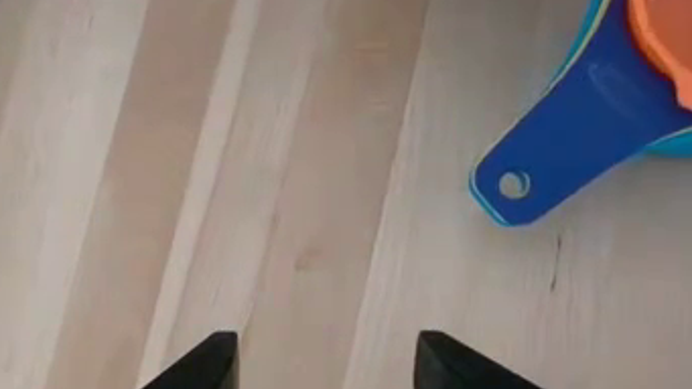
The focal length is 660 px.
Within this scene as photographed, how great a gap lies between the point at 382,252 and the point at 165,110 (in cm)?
13.0

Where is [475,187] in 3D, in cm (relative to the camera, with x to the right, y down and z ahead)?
(4.5, -0.2, 24.2)

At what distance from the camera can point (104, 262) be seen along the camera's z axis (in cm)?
31.0

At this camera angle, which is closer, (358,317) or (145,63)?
(358,317)

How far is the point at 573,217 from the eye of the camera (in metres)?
0.28

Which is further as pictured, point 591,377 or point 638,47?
point 591,377

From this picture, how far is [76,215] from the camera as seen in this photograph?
31.8 centimetres

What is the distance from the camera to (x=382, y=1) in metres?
0.32

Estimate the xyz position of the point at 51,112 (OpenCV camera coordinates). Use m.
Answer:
(-0.156, -0.044, 0.334)

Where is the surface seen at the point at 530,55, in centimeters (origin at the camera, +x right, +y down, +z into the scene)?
(7.8, -6.0, 30.1)

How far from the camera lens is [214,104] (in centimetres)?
32.0

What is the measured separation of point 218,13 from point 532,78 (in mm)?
153

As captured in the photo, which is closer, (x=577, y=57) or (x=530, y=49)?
(x=577, y=57)

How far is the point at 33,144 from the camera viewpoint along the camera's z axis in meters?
0.33

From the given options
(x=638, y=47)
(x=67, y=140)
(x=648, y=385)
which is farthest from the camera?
(x=67, y=140)

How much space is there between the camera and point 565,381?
0.27 m

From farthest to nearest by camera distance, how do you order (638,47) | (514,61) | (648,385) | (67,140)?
(67,140), (514,61), (648,385), (638,47)

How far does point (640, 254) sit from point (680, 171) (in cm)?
3.7

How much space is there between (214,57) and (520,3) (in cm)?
14.4

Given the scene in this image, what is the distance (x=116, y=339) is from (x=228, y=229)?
7.5 cm

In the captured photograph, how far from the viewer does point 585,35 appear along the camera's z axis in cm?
24.2

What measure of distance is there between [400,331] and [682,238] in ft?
0.38

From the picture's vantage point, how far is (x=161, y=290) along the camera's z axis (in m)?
0.30
